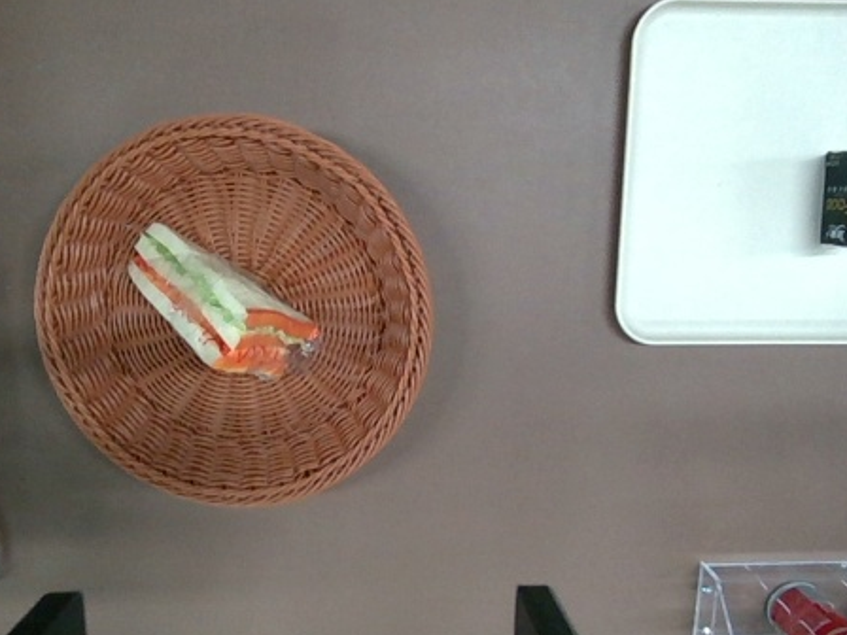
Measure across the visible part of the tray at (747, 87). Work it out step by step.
Real size ≈ 26.9 cm
Edges: (809, 0), (809, 343)
Apparent size = 343 − 0 = 343 px
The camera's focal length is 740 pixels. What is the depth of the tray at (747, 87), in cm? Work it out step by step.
Distance = focal length × real size ÷ apparent size = 740 × 26.9 ÷ 343 = 58.0 cm
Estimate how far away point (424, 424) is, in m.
0.621
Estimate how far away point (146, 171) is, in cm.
53.7
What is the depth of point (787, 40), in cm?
56.2
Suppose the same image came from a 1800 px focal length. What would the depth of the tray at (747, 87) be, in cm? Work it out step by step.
Distance = focal length × real size ÷ apparent size = 1800 × 26.9 ÷ 343 = 141.2 cm
